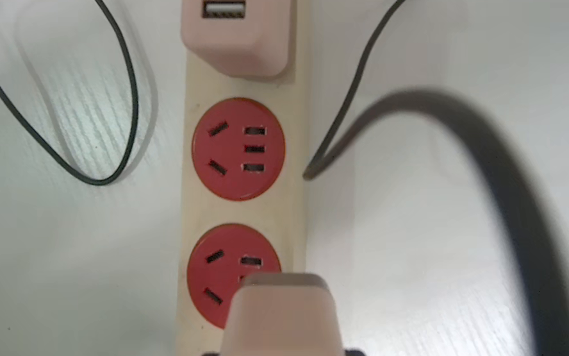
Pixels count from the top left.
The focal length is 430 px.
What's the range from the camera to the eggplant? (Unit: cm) Not in the image
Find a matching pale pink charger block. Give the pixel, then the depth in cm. [284, 335], 8.6 centimetres
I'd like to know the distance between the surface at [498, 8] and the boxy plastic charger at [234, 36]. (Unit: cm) 12.3 centimetres
